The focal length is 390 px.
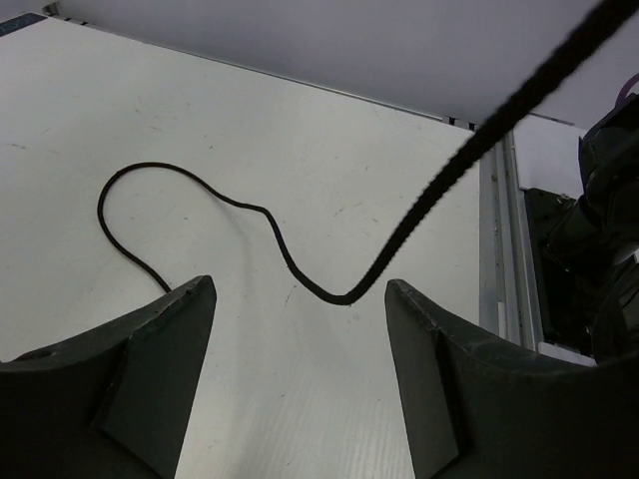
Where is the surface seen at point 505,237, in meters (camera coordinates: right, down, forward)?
(0.202, -0.007, 0.407)

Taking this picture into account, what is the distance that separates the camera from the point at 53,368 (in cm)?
6.2

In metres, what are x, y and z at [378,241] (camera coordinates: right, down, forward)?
(0.063, -0.001, 0.370)

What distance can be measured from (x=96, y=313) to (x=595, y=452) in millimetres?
307

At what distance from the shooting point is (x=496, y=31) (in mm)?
508

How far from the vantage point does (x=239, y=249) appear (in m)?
0.341

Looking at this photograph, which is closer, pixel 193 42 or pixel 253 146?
pixel 253 146

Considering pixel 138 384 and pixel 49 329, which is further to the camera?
pixel 49 329

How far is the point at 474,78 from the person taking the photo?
55.0cm

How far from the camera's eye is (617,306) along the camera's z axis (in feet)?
1.111

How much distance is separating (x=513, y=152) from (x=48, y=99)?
22.61 inches

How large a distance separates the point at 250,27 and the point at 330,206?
0.362m

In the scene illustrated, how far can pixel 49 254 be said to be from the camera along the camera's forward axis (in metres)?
0.311

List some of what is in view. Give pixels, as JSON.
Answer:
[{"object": "cable", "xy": [239, 205]}]

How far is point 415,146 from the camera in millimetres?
487

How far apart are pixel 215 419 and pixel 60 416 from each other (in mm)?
206

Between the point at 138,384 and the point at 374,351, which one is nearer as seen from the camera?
the point at 138,384

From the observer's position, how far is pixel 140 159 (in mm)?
402
